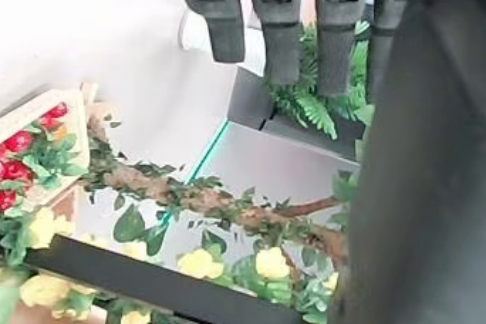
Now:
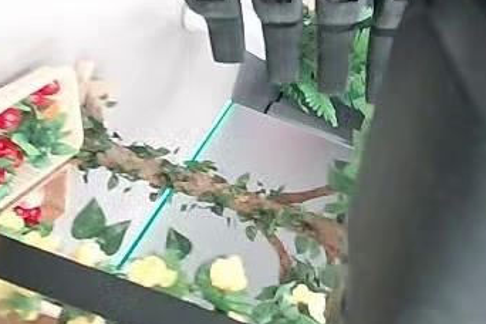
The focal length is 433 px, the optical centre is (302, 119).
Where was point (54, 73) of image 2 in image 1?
[62, 95]
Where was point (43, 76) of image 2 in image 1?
[51, 98]
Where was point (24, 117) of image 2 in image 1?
[35, 139]
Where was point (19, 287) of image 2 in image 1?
[78, 284]
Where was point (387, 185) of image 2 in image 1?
on the gripper
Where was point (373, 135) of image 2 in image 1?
on the gripper
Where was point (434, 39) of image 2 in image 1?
on the gripper
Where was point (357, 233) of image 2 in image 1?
on the gripper
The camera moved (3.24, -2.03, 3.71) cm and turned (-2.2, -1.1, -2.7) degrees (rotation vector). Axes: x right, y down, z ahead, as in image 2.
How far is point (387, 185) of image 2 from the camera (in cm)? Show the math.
In image 1: it moves with the camera, so can't triangulate
Depth ≈ 6.7 cm
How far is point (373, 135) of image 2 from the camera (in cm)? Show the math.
In image 1: it moves with the camera, so can't triangulate
Depth ≈ 7.1 cm
